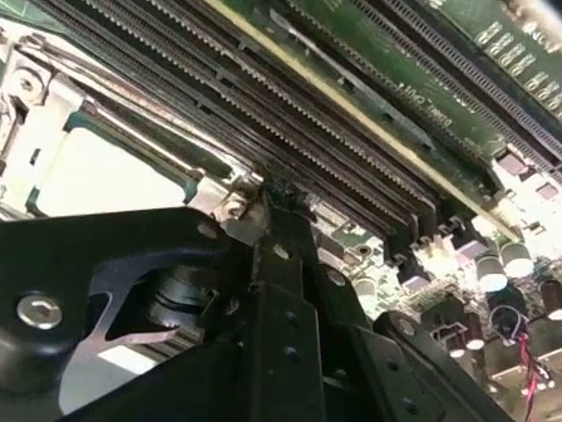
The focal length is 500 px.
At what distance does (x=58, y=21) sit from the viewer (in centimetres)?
12.5

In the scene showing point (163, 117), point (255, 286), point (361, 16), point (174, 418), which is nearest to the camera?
point (174, 418)

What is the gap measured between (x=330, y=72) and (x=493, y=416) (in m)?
0.084

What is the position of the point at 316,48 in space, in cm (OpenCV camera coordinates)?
(0.8, -3.9, 12.3)

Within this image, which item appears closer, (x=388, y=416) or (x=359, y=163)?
(x=388, y=416)

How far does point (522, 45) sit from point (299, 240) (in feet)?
0.227

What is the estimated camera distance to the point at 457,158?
0.135 metres

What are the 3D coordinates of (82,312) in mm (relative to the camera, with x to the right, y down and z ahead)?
(-30, 15, 71)

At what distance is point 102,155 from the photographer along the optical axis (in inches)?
5.65

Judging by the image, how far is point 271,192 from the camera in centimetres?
14.9

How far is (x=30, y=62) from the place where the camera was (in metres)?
0.129

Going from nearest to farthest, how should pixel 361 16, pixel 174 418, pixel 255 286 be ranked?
1. pixel 174 418
2. pixel 255 286
3. pixel 361 16

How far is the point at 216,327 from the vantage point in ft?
0.355

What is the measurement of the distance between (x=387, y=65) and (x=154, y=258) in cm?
7.4

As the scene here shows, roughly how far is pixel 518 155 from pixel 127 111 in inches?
4.23

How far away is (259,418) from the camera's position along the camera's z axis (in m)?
0.064

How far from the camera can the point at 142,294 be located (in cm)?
10.4

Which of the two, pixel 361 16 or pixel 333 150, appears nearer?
pixel 361 16

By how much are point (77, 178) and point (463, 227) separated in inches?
4.51

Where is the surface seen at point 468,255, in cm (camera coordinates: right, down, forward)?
(5.2, 1.2, 14.1)

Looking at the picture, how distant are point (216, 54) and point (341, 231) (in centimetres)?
6.9

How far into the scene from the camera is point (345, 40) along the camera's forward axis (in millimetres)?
123

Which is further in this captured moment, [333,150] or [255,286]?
[333,150]
